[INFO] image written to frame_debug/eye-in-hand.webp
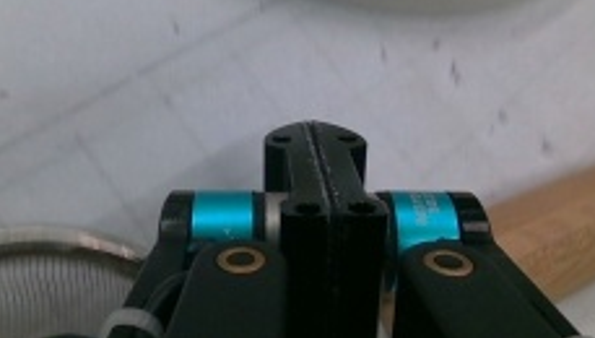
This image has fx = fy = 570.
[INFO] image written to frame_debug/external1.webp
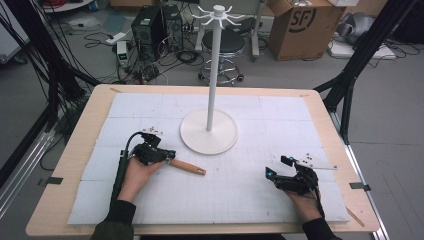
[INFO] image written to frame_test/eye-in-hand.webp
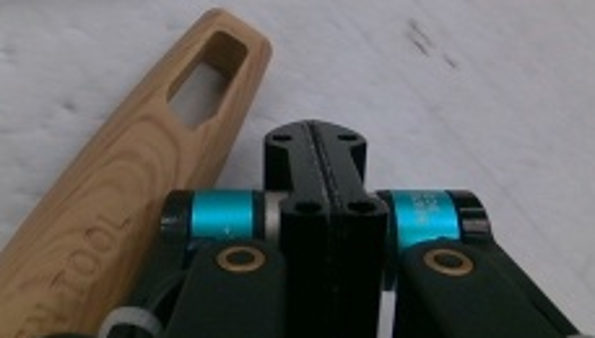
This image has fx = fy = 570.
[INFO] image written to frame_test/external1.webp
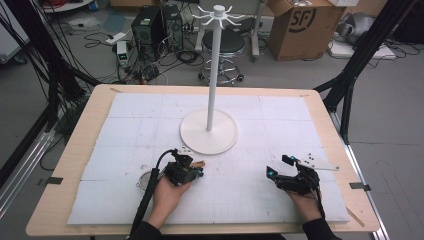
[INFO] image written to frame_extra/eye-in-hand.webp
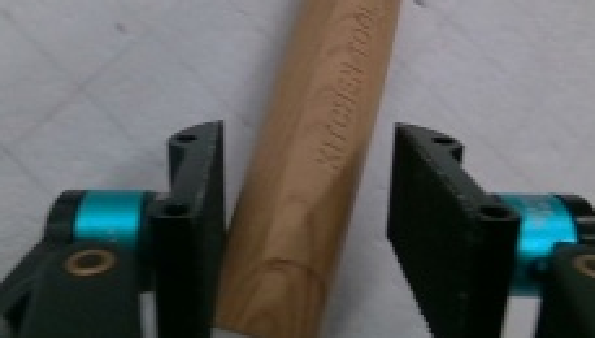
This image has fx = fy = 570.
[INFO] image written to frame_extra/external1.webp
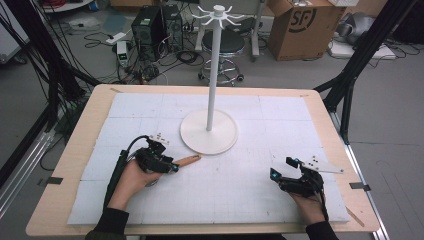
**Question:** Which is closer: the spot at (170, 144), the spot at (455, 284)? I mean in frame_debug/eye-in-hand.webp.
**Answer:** the spot at (455, 284)

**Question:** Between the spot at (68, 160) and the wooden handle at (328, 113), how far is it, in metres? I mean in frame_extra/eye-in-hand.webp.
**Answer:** 0.054 m

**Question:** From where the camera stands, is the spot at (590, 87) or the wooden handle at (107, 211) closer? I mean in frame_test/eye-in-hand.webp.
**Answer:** the wooden handle at (107, 211)

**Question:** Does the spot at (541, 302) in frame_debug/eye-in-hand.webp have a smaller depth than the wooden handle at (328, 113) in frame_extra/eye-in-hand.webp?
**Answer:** yep

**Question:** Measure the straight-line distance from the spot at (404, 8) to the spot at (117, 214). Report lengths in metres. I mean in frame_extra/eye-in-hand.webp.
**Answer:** 0.100 m

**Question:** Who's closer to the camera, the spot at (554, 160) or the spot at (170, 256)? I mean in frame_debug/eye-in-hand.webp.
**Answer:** the spot at (170, 256)

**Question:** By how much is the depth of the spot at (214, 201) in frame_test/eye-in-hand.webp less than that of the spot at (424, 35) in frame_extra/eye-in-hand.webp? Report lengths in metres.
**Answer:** 0.068 m

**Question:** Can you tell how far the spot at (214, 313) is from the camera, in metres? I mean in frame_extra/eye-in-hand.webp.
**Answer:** 0.079 m

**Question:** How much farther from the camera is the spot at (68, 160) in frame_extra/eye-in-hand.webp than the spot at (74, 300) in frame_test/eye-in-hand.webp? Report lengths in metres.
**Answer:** 0.039 m

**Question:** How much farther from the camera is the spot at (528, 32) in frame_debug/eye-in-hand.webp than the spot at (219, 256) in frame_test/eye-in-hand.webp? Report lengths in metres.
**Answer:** 0.099 m

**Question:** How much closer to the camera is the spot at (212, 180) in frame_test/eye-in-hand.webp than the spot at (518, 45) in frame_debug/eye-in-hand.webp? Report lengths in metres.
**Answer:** 0.069 m

